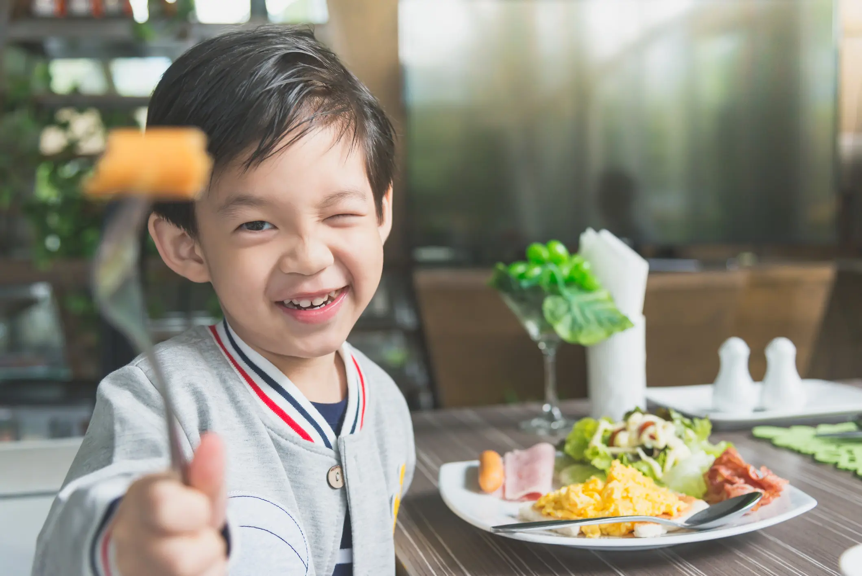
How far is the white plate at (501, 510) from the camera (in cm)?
71.5
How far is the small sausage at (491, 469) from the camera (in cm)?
80.1
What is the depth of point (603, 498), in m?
0.688
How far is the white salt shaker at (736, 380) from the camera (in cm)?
107.9
